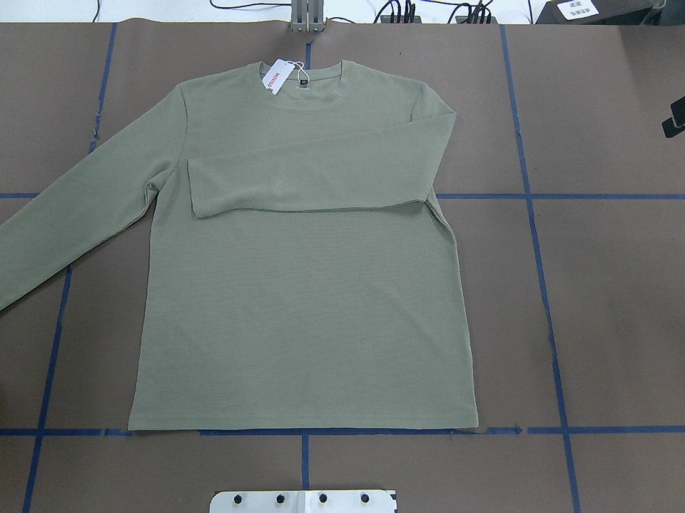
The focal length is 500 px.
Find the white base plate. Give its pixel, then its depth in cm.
(310, 500), 70.4 cm
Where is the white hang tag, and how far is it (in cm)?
(279, 73), 98.4 cm
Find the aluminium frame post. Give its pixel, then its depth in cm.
(307, 16), 99.0 cm
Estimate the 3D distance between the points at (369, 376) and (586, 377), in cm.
34.6
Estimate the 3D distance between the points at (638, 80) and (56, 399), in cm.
120.8
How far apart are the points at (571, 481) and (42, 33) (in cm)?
126.5
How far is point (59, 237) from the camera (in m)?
0.861
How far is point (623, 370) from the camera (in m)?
0.794
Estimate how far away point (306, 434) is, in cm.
75.9
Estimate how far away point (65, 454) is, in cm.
73.9
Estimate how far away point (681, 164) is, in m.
0.931
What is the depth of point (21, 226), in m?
0.865
